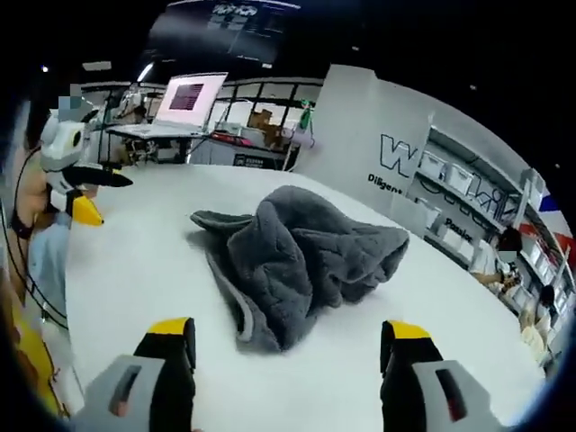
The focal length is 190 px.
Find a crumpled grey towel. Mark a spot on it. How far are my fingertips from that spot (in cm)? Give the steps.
Where the fingertips would meet: at (304, 307), depth: about 12.8 cm
Crumpled grey towel: at (301, 261), depth: about 18.3 cm
Ahead = object depth - fingertip depth = 18.3 - 12.8 = 5.5 cm
Right of the fingertips: about 0.1 cm
Down from the fingertips: about -2.5 cm
Straight-line distance = sqrt(ahead^2 + right^2 + down^2) = sqrt(5.5^2 + 0.1^2 + (-2.5)^2) = 6.0 cm
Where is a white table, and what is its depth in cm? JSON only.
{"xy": [135, 270], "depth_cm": 16.3}
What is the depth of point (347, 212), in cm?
71.7
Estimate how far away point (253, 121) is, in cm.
270.0
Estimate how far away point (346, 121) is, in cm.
246.9
